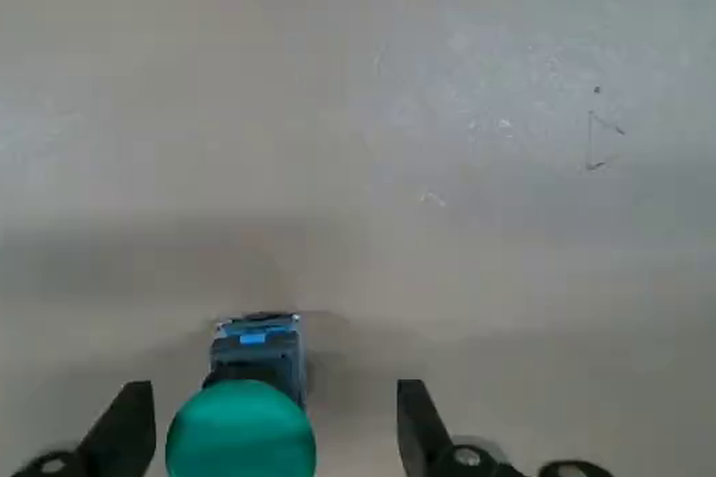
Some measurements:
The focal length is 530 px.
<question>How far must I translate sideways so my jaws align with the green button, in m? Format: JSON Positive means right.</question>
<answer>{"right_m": -0.008}</answer>
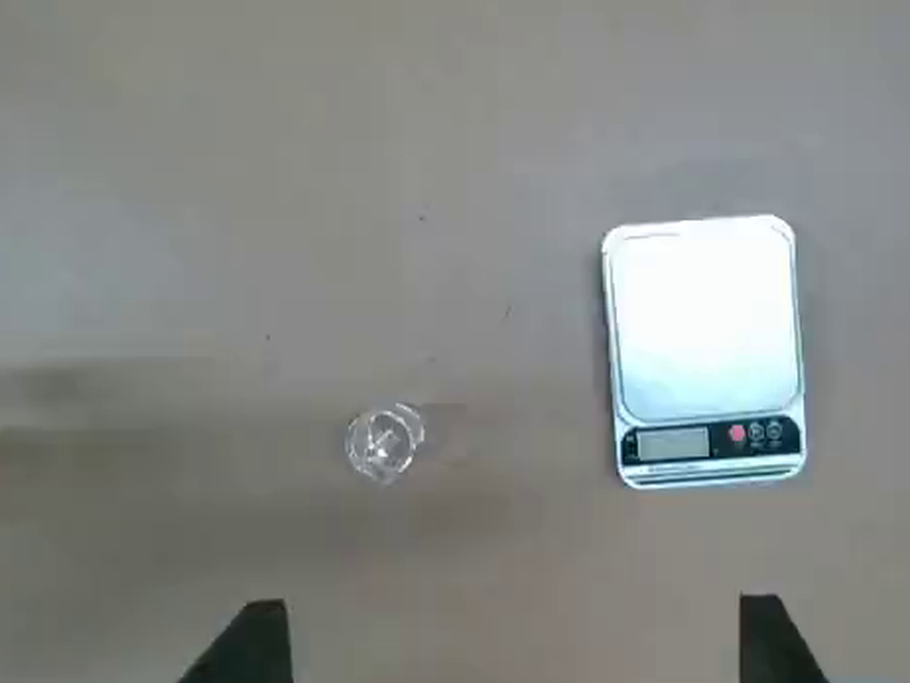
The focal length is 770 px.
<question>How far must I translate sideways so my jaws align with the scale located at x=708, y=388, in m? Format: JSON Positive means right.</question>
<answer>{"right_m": 0.116}</answer>
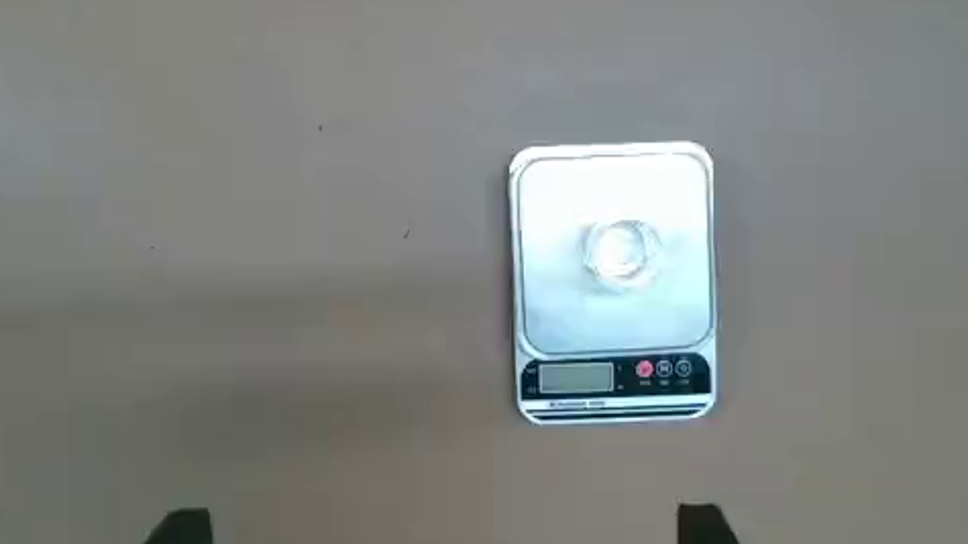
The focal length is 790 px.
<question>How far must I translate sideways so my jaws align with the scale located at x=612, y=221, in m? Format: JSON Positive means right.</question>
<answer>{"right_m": 0.089}</answer>
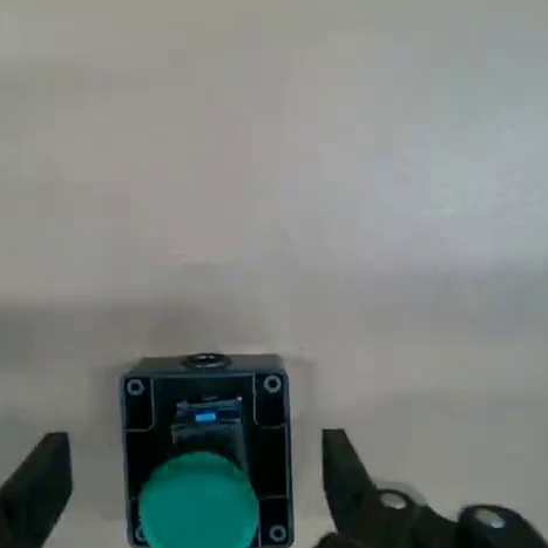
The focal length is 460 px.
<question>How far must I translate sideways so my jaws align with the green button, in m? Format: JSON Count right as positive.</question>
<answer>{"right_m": -0.001}</answer>
